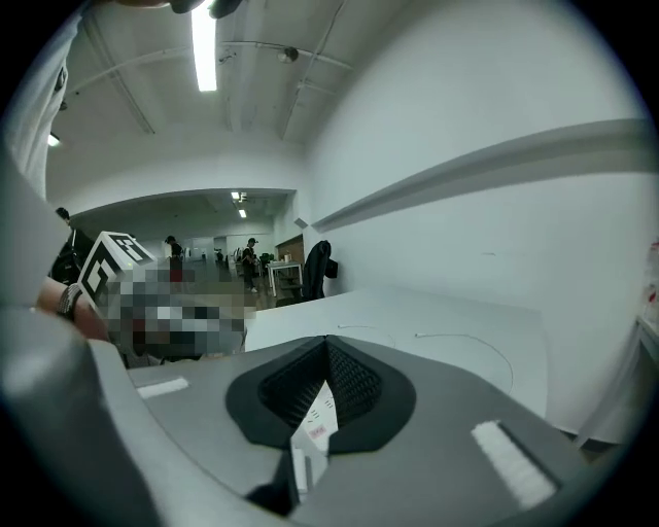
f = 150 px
[request] Is the gap between the camera and the spot at pixel (308, 121) smaller than 1 m? Reply YES or NO.
[reply] NO.
[request] For this image, determine the depth of the spot at pixel (252, 180). I need it in m. Leave out the unit.
[reply] 2.21
[request] I'd like the distance from the camera to the spot at pixel (271, 218). I need it in m. Leave out the unit.
[reply] 5.02
[request] Range to the spot at pixel (415, 133) (m)? Leave out the unit.
[reply] 0.72
[request] What's farther from the viewpoint: the spot at pixel (440, 171) or the spot at pixel (206, 238)?
[reply] spot at pixel (206, 238)
[request] I'd like to know the distance between the spot at pixel (440, 171) and the spot at pixel (252, 180). I need it in m. Leave out the unit.
[reply] 2.54
[request] Guess how far the spot at pixel (234, 180) is from the lens. I need it in m. Leave out the unit.
[reply] 2.08
[request] Between the spot at pixel (308, 121) and the spot at pixel (415, 133), how far is it (m)? Leave out the unit.
[reply] 2.13
